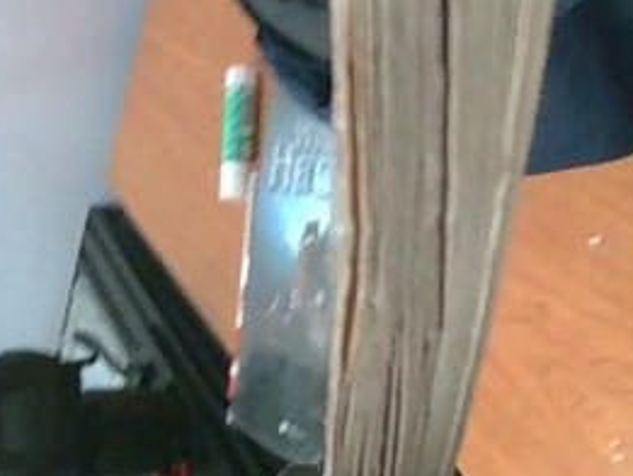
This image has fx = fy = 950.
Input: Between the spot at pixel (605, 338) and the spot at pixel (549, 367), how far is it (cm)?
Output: Approximately 3 centimetres.
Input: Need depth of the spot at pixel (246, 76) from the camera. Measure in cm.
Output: Approximately 59 centimetres.
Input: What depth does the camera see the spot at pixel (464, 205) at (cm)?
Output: Approximately 6 centimetres.
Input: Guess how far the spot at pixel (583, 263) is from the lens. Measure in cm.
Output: Approximately 35 centimetres.
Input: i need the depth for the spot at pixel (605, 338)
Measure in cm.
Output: Approximately 34 centimetres.
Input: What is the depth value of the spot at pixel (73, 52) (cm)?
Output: Approximately 83 centimetres.
